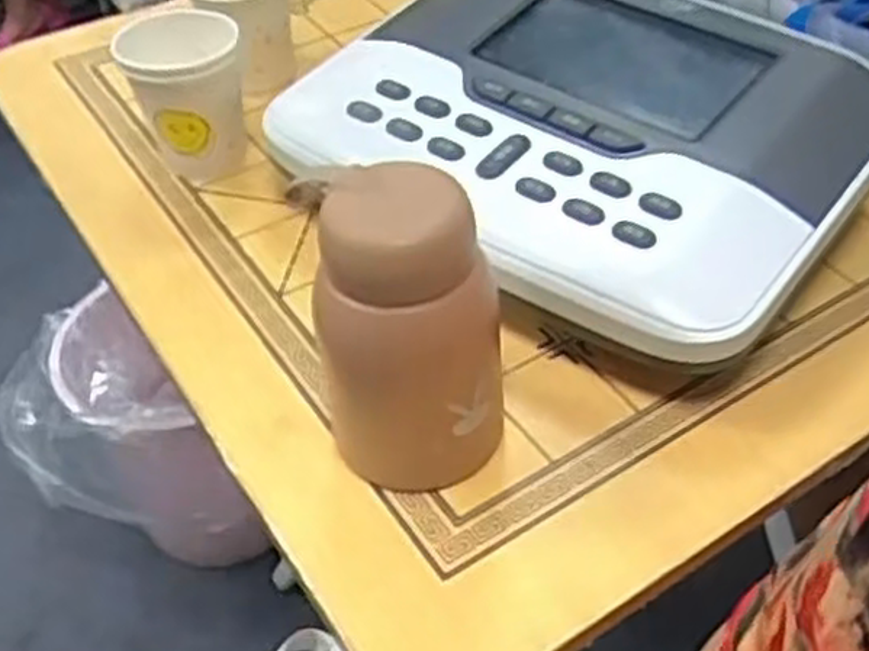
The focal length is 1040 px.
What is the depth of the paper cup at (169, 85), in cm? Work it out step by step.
Edge pixels: (193, 7), (193, 184)
Physical span: about 10.6 cm
Span in the image = 184 - 7 = 177 px
Depth = focal length * physical span / span in the image = 1040 * 10.6 / 177 = 62.3 cm
